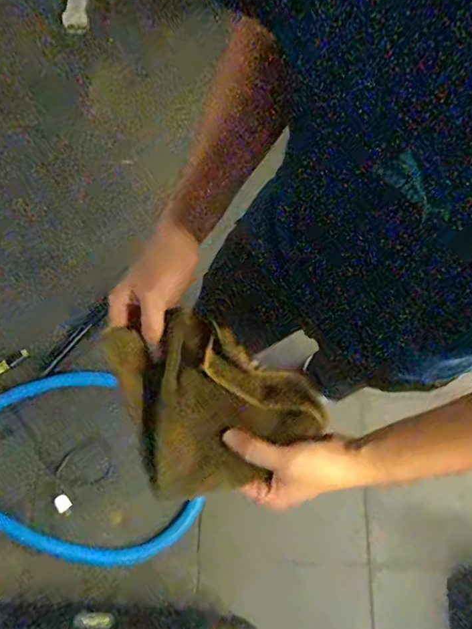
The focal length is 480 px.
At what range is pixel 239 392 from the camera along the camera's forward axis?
501 mm

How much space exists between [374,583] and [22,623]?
103.1cm

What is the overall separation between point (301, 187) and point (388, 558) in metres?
1.438

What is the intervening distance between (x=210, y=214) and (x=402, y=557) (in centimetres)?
147.1

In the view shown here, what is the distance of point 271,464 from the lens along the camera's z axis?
0.475 m

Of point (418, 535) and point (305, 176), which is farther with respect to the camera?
point (418, 535)

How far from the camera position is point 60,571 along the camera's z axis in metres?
1.265

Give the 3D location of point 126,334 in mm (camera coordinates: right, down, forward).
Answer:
(-113, 20, 491)

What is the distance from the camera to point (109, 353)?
1.639ft

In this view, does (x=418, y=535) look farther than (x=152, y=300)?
Yes

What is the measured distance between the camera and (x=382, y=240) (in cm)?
51.4

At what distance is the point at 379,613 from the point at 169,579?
66.6 centimetres

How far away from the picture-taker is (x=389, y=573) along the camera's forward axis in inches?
60.04

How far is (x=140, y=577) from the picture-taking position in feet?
4.420

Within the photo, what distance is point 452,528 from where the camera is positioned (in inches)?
61.41

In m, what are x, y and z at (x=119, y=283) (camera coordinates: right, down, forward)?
(-0.119, -0.032, 0.489)

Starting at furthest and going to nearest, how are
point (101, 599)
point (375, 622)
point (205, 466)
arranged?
point (375, 622) > point (101, 599) > point (205, 466)

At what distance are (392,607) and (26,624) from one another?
1057 mm

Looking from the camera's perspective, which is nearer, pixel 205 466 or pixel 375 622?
pixel 205 466

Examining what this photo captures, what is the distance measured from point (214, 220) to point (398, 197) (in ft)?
0.636

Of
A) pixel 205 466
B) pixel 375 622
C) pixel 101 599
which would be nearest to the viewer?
pixel 205 466

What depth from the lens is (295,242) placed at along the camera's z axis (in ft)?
1.721

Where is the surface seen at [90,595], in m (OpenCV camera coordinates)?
(-0.390, 0.754, 1.280)
